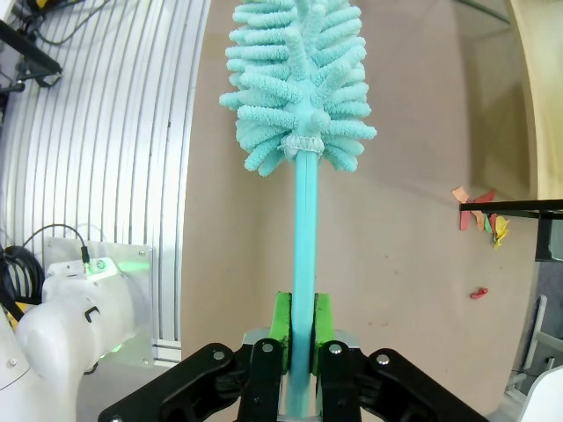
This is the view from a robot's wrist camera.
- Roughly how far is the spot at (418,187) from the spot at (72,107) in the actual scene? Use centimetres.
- Straight line: 67.2 cm.
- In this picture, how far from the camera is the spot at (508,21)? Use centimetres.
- Approximately 37.1 cm.
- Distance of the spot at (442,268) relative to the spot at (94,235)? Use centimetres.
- That's roughly 60.3 cm.
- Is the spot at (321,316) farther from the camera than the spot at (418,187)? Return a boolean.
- false
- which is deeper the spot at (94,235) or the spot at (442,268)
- The more distant is the spot at (94,235).
